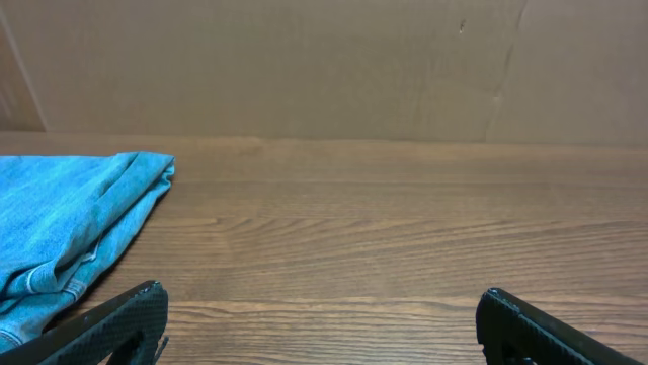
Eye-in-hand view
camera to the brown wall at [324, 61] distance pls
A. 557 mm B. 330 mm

A

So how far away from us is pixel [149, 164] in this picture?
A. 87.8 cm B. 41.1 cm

B

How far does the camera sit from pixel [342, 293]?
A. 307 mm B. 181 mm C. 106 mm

A

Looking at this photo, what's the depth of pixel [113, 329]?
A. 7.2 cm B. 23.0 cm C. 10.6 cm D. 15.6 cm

A

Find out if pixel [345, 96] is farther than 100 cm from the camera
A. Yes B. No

B

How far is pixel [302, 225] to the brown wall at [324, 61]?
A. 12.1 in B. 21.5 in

A

